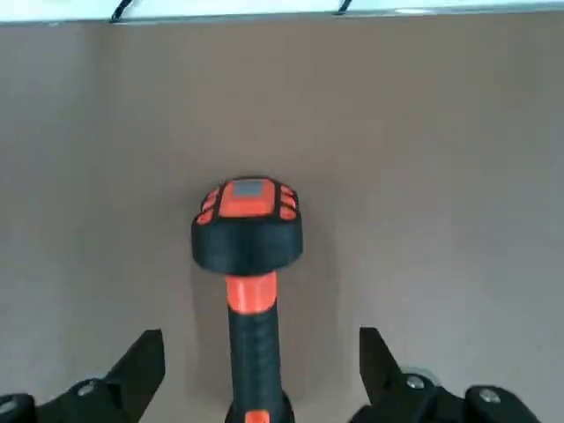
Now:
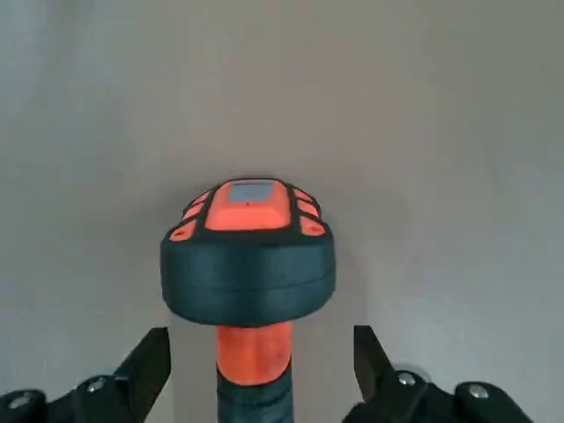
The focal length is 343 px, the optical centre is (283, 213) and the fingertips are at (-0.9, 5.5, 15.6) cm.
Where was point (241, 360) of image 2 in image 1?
[243, 297]
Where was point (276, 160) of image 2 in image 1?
[268, 163]
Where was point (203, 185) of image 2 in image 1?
[213, 182]
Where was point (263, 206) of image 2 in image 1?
[256, 200]
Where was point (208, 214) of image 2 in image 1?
[220, 206]
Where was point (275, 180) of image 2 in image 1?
[267, 178]
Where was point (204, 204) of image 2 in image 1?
[217, 199]
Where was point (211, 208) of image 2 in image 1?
[221, 201]
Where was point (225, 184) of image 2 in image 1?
[230, 182]
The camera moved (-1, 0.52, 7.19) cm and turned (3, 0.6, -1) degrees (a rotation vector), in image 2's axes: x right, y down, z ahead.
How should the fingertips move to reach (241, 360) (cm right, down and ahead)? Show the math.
Same point in image 1: (243, 297)
Lens distortion: small
With the camera's turn undone = (243, 297) rotated by (-3, -0.6, 1) degrees = (237, 316)
Disparity in y = 316 - 360 = -44 px
Pixels from centre = 316 - 213 = 103 px
Depth = (focal length × move down - pixels from centre × move ahead) / disparity = (343 × 0.52 - 103 × 7.19) / (-44) = (178.36 - 740.57) / (-44) = -562.21 / (-44) = 12.8 cm
Right of the camera = (x - centre x) × depth / focal length = (241 - 283) × 12.8 / 343 = -1.6 cm
Down from the camera = (y - centre y) × depth / focal length = (360 - 213) × 12.8 / 343 = 5.5 cm
Offset = (right, down, depth) - fingertips = (-1.6, 5.5, 12.8) - (-0.9, 5.5, 15.6) = (-0.7, 0.0, -2.8) cm
Would the fingertips close on that exact spot? maybe
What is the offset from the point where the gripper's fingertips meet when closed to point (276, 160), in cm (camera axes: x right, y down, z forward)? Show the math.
Same point in image 1: (268, 163)
Lens distortion: small
With the camera's turn undone = (268, 163) rotated by (-3, -0.6, 1) degrees = (265, 181)
Disparity in y = 181 - 160 = 21 px
Pixels from centre = 181 - 213 = -32 px
Depth = (focal length × move down - pixels from centre × move ahead) / disparity = (343 × 0.52 - (-32) × 7.19) / 21 = (178.36 - (-230.08)) / 21 = 408.44 / 21 = 19.4 cm
Right of the camera = (x - centre x) × depth / focal length = (276 - 283) × 19.4 / 343 = -0.4 cm
Down from the camera = (y - centre y) × depth / focal length = (160 - 213) × 19.4 / 343 = -3.0 cm
Offset = (right, down, depth) - fingertips = (-0.4, -3.0, 19.4) - (-0.9, 5.5, 15.6) = (0.5, -8.5, 3.8) cm
Would the fingertips close on that exact spot? no
